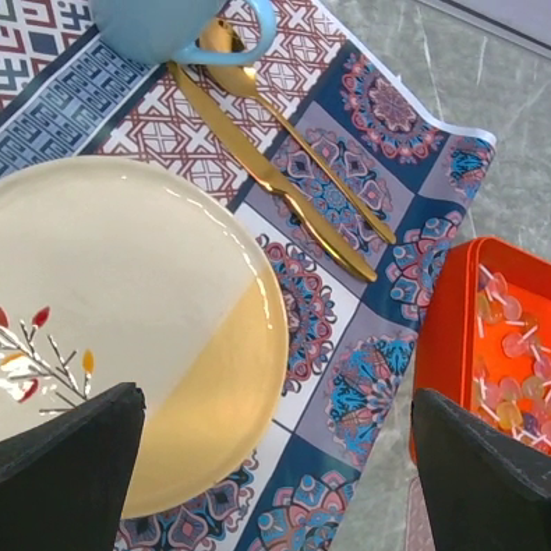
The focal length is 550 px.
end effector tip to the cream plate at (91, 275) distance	20.5 centimeters
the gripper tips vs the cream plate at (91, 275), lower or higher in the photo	lower
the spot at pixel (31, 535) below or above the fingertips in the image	below
